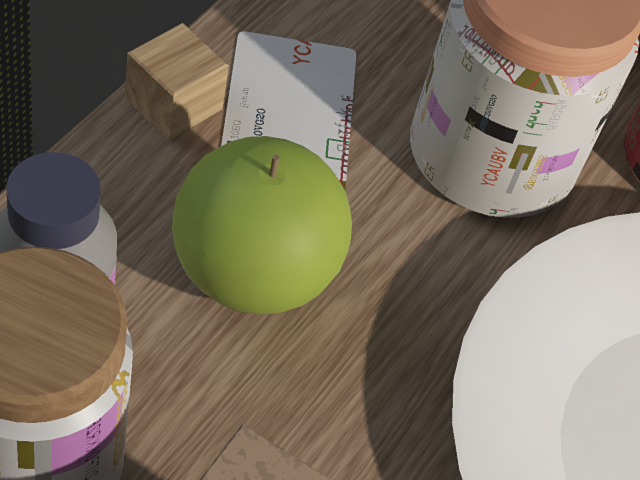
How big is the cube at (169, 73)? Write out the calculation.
True span: about 4.3 cm
Endpoints: (141, 45), (211, 115)
Span in pixels = sqrt((211 - 141)^2 + (115 - 45)^2) = 99 px
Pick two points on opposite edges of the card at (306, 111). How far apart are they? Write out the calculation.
True span: about 5.4 cm
Endpoints: (228, 100), (350, 118)
Span in pixels = sqrt((350 - 228)^2 + (118 - 100)^2) = 123 px
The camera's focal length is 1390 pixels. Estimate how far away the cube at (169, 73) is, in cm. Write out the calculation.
Depth = focal length * true span / span in pixels = 1390 * 4.3 / 99 = 60.4 cm
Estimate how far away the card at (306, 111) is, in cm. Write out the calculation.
Depth = focal length * true span / span in pixels = 1390 * 5.4 / 123 = 61.0 cm
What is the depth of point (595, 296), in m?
0.559
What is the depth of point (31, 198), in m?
0.447
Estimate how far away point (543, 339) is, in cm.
54.3
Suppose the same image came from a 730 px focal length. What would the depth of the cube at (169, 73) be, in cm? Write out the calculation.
Depth = focal length * true span / span in pixels = 730 * 4.3 / 99 = 31.7 cm
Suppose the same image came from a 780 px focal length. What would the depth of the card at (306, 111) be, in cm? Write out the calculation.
Depth = focal length * true span / span in pixels = 780 * 5.4 / 123 = 34.2 cm
